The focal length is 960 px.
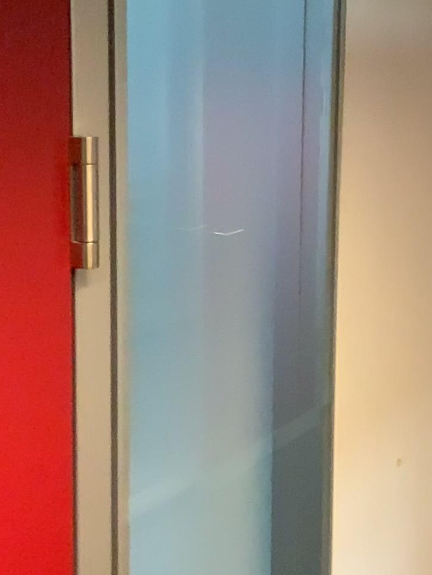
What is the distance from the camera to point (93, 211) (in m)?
0.90

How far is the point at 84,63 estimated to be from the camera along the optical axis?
34.0 inches

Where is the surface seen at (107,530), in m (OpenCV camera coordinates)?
(-0.11, 0.24, 0.97)

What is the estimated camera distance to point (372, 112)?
4.51 feet

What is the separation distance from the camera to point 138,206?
5.02 ft

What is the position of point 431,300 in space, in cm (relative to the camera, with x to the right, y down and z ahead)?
(37, 2, 165)

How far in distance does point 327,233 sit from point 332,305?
0.10m

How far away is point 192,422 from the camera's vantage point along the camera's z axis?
5.23 feet

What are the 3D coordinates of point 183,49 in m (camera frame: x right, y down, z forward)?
(-0.05, -0.37, 1.46)

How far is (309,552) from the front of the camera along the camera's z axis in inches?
55.4

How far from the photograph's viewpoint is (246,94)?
1384 millimetres

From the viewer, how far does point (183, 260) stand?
1550 mm

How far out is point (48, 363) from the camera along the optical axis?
88 centimetres
